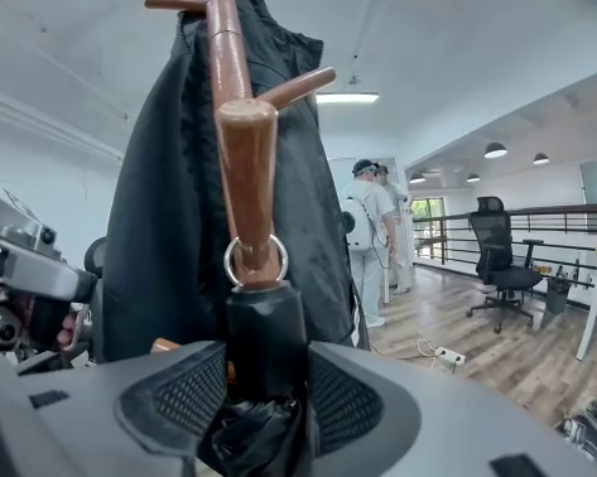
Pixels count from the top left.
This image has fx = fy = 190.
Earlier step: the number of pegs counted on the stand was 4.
[request] How far are point (337, 367) and point (446, 263) from each other in cm?
[reply] 422.5 centimetres
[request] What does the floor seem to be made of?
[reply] The floor seems to be made of wood or wood-look planks.
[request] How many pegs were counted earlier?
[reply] Earlier, 4 pegs were counted.
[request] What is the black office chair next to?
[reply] The dark railing
[request] From where this photo was taken, how far away is point (337, 367) in cm?
[reply] 6.7 centimetres
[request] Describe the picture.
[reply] A gripper holds a black item with a metal ring at a brown coat stand where a dark jacket hangs, with people in white and an office chair in the background.
[request] Tell me the distance from the viewpoint to point (446, 263). Give it in cm.
[reply] 321.0 centimetres
